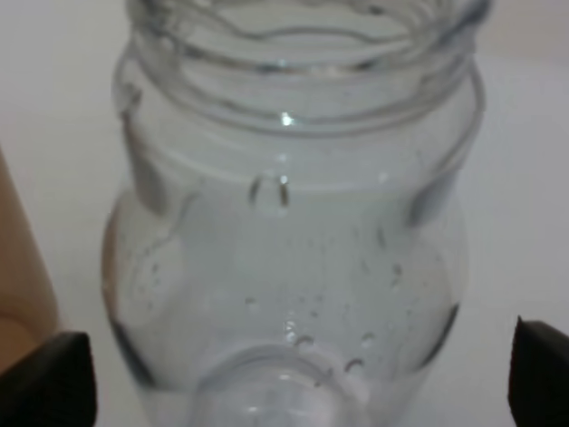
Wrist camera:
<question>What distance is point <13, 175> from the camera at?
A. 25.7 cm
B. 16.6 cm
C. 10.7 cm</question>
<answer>A.</answer>
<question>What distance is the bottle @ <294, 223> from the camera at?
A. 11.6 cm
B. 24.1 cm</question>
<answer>B.</answer>
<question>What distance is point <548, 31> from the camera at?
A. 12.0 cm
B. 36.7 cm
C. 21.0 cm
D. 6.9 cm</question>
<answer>B.</answer>
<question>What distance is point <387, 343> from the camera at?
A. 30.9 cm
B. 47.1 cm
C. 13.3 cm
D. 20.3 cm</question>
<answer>D.</answer>
